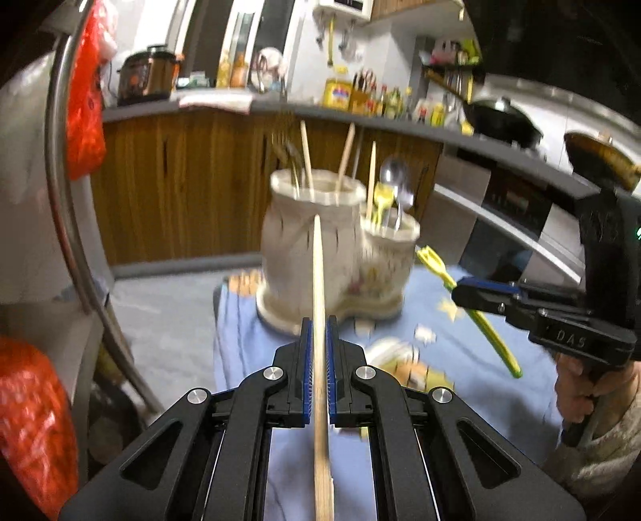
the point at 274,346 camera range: 23.8 cm
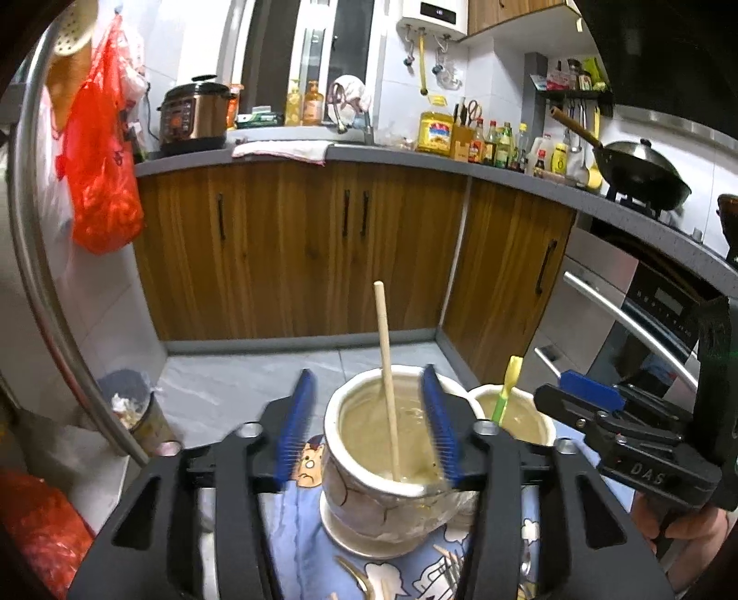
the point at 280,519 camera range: 18.6 cm
